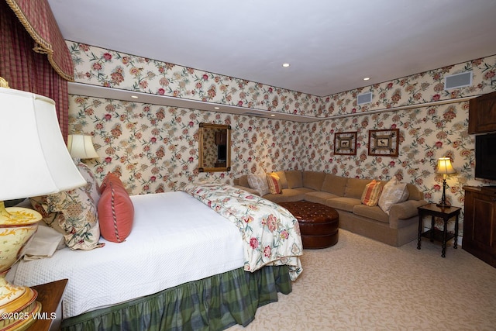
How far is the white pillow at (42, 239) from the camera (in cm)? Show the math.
Edge pixels: (47, 225), (24, 260)
True span ≈ 24.6 cm
Span in pixels = √((47 - 24)² + (260 - 225)²) = 42 px
Focal length ≈ 230 px
Distance = focal length · true span / span in pixels = 230 · 24.6 / 42 = 134.7 cm
